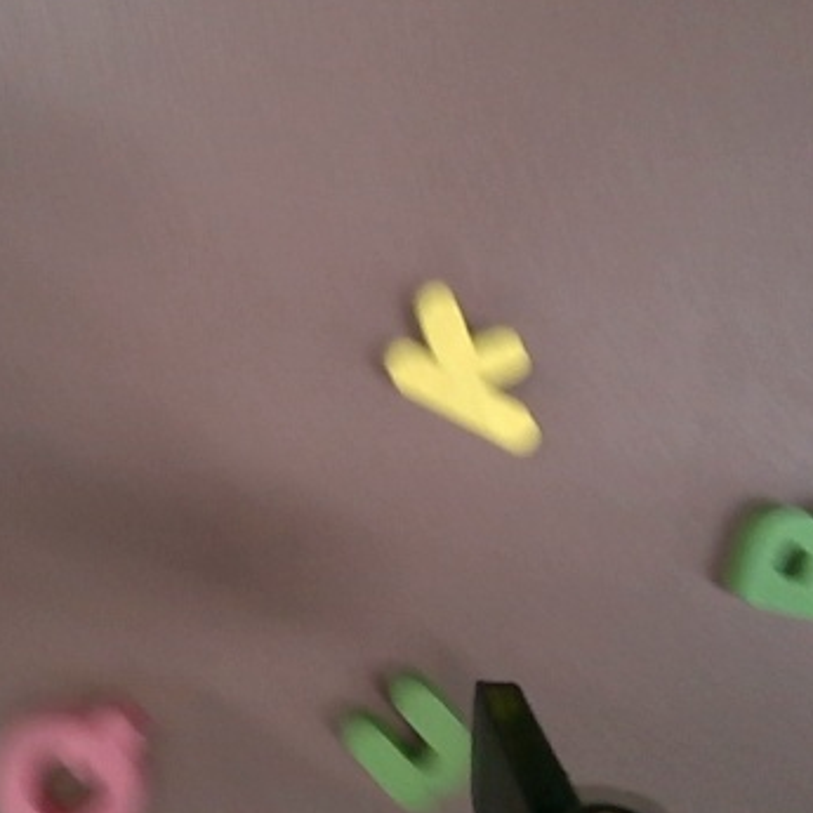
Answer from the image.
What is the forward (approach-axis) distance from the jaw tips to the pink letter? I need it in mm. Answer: 46
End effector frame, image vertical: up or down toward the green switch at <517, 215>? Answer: not in this picture
